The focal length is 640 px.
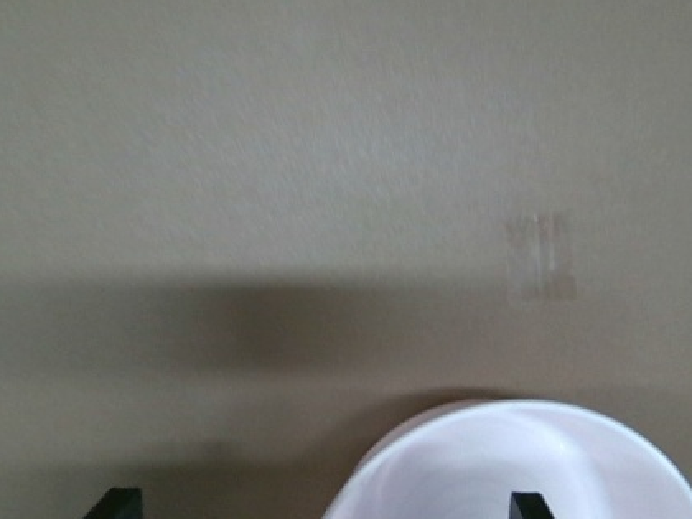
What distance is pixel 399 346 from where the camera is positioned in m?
0.21

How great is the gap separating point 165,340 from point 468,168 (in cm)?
11.3

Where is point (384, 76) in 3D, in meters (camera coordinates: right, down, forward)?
(0.013, -0.059, 0.207)

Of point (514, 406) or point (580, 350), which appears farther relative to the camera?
point (580, 350)

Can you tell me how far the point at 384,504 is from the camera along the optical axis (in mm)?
210

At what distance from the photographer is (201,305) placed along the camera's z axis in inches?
8.16

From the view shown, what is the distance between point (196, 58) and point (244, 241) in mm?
60

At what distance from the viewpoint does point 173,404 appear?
0.21 metres

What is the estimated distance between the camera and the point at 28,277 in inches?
8.04

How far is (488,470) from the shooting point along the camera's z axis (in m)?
0.21

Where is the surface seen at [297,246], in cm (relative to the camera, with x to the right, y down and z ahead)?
(-1.6, -0.4, 20.8)

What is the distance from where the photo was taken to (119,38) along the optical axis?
20.2 cm

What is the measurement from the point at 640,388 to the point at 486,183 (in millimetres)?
89

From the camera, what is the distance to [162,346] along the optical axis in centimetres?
20.7

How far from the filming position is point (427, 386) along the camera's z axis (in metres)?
0.21

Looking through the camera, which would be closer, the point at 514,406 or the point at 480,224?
the point at 514,406

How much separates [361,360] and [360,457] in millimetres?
33

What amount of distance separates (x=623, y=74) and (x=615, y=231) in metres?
0.05

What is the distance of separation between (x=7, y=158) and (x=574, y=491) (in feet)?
0.70

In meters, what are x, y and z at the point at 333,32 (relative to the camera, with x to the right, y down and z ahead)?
(-0.004, -0.073, 0.205)
